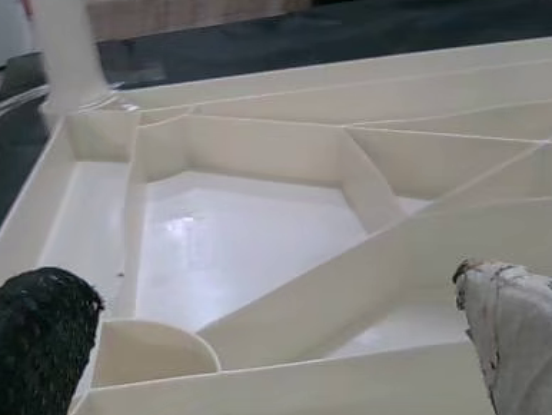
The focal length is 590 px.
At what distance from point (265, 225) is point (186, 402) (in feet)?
0.449

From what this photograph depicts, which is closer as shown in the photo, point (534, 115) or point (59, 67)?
point (534, 115)

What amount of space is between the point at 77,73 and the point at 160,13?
32.69 inches

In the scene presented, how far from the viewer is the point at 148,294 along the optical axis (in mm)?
240

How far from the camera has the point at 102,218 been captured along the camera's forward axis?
29.6cm

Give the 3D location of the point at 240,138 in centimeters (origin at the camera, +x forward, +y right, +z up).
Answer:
(32.7, -1.9, 3.9)

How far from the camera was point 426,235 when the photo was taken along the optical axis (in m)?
0.208

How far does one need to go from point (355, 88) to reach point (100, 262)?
0.191 metres

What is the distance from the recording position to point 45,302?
0.082 m

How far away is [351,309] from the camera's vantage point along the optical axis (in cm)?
19.4

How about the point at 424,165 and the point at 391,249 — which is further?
the point at 424,165

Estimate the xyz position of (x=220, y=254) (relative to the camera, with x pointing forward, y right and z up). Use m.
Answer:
(0.262, -0.025, -0.021)

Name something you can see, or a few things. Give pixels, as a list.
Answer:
- empty round socket (148,352)

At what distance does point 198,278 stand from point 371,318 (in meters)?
0.082

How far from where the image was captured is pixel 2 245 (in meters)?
0.234

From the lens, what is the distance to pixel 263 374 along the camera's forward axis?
147 mm

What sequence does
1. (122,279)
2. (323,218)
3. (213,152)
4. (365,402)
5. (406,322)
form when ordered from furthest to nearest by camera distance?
(213,152), (323,218), (122,279), (406,322), (365,402)

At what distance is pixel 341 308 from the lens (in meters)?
0.192
